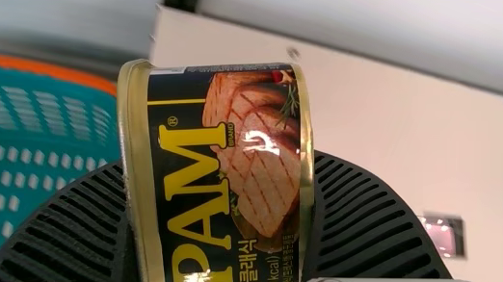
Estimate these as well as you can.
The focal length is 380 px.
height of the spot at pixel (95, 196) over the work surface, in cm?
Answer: 28.0 cm
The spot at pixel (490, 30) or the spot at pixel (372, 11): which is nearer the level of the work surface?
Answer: the spot at pixel (372, 11)
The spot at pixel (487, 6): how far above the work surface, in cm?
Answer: 9.2 cm
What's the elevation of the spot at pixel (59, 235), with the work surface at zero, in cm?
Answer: 29.2 cm
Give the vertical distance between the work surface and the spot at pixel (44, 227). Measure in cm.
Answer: 29.0 cm
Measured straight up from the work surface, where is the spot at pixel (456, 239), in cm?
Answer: 0.0 cm
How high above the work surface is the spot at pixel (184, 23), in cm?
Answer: 0.0 cm
